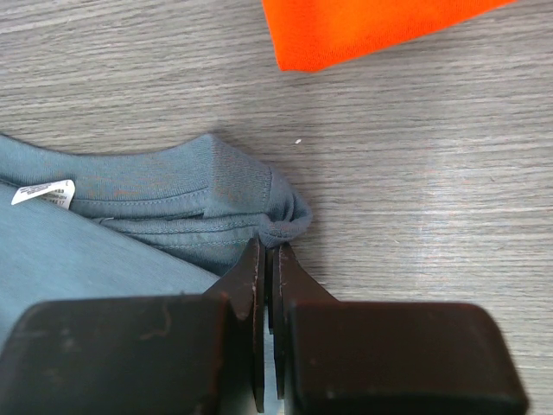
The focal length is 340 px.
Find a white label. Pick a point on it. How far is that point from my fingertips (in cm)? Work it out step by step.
Where the fingertips would meet: at (271, 248), depth ~ 14.9 cm
White label: at (58, 192), depth ~ 16.0 cm
Forward = object depth - fingertip depth = 16.0 - 14.9 = 1.1 cm
Right of the fingertips ~ -10.2 cm
Down from the fingertips ~ -2.5 cm
Total distance = sqrt(forward**2 + right**2 + down**2) = sqrt(1.1**2 + (-10.2)**2 + (-2.5)**2) = 10.6 cm
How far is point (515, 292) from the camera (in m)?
0.141
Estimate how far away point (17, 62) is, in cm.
15.1
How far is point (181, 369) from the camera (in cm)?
3.0
